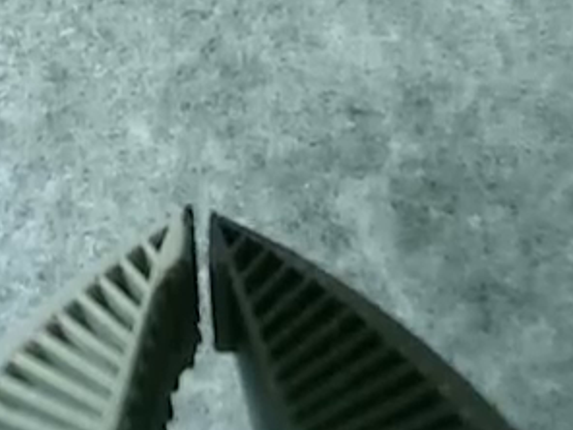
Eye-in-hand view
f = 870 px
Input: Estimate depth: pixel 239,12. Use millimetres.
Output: Around 174 mm
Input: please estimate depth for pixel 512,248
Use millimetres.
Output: Around 158 mm
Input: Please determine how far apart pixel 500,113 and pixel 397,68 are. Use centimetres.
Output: Around 2 cm
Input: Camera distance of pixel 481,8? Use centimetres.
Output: Around 16 cm
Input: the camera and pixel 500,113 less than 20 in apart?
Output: Yes
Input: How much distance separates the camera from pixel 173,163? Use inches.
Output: Around 7 in
